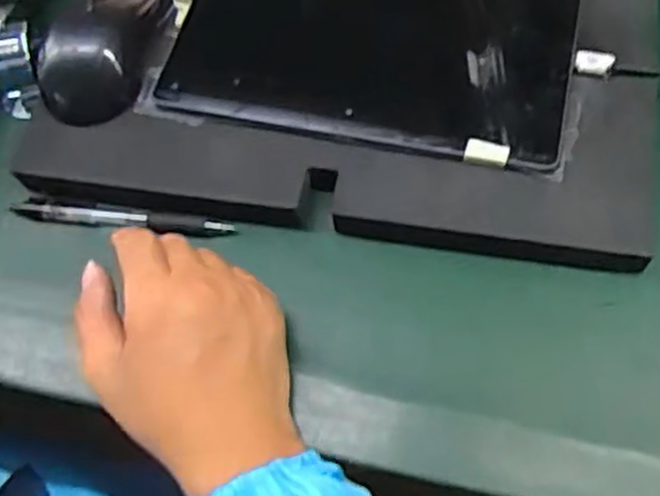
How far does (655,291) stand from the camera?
405 millimetres

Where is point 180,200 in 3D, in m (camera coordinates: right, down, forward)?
(-0.089, -0.029, 0.437)

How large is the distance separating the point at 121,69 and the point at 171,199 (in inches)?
3.97

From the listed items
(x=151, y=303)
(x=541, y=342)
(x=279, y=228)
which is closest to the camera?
(x=151, y=303)

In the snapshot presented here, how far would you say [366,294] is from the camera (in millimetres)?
426

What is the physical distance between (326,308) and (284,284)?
29 mm

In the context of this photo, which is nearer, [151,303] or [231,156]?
[151,303]

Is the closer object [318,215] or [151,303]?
[151,303]

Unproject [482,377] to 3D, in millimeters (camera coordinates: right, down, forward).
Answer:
(84, 71, 396)

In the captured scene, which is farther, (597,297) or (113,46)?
(113,46)

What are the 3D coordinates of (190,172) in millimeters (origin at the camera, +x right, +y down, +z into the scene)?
(-84, -46, 438)

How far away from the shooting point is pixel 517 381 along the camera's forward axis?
394 millimetres

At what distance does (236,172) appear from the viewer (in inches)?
17.04

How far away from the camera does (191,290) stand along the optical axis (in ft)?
1.159

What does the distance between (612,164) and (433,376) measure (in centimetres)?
16.7

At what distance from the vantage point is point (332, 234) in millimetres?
439

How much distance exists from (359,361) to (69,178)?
0.207 m

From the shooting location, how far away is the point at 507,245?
0.411 m

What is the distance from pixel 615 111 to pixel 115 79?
317mm

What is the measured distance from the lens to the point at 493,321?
0.409m

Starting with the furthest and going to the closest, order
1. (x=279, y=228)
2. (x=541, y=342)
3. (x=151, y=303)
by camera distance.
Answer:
1. (x=279, y=228)
2. (x=541, y=342)
3. (x=151, y=303)

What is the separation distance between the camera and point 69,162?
0.447 metres

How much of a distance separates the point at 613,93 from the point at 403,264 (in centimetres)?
16.8
